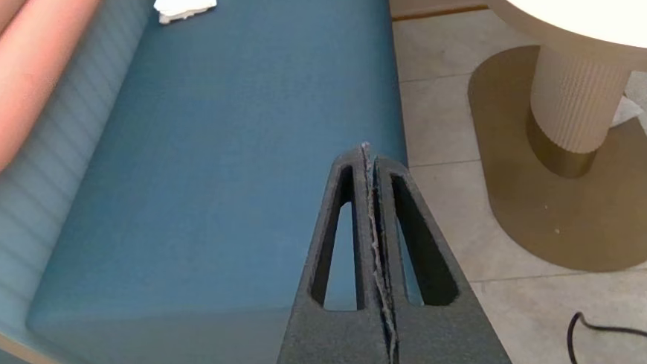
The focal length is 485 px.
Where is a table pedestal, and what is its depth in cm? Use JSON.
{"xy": [578, 111], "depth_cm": 99.5}
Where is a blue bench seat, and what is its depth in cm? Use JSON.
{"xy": [231, 157], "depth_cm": 77.9}
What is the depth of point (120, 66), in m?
0.969
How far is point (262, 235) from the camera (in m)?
0.677
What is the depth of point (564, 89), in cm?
97.8
